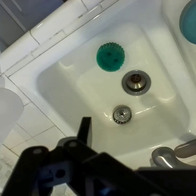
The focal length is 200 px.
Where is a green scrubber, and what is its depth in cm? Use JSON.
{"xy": [111, 56], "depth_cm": 69.0}
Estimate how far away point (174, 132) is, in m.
0.68
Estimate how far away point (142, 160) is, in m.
0.71
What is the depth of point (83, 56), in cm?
73.0
